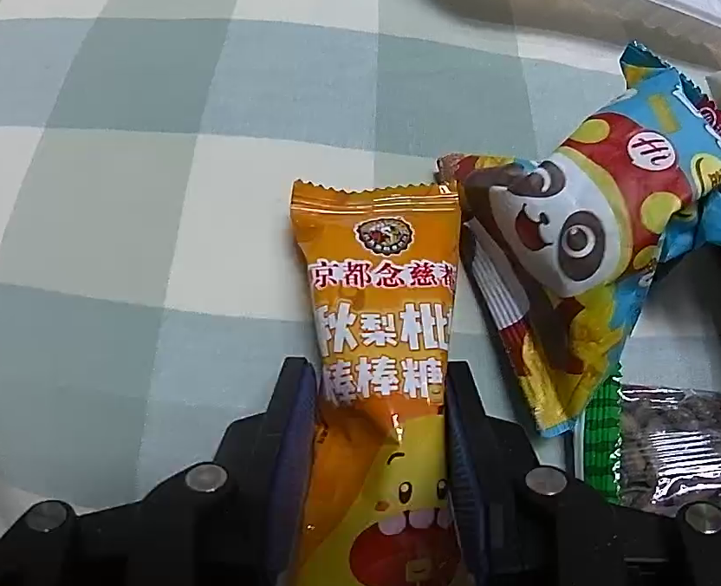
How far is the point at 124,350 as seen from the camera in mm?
127

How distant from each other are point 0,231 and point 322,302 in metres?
0.10

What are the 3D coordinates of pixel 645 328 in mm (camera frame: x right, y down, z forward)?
(84, 12, 143)

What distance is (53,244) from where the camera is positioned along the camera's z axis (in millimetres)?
134

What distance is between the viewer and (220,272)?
0.14 meters

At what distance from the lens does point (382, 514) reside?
103 mm

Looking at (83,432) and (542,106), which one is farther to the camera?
(542,106)

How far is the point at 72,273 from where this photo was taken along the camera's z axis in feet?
0.43

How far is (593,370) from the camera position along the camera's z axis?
11.5 centimetres

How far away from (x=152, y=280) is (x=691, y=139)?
14.3cm

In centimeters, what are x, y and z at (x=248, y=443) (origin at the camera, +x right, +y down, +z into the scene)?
(-2.0, 2.7, 9.3)

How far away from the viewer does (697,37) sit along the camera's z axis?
0.589 ft

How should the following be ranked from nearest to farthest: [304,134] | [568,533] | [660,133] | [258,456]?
[568,533]
[258,456]
[660,133]
[304,134]

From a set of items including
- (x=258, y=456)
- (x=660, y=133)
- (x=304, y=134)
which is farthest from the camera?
(x=304, y=134)

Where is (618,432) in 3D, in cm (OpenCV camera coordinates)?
(6.2, 3.5, 11.8)

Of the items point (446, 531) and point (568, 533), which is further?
point (446, 531)

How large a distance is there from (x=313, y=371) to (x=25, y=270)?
8.7 centimetres

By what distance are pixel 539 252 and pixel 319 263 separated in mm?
51

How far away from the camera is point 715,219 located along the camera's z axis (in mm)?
113

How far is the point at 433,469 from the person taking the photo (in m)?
0.11

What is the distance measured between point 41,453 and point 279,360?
0.221ft

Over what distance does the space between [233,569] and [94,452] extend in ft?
0.22

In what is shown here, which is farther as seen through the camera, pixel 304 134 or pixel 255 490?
pixel 304 134
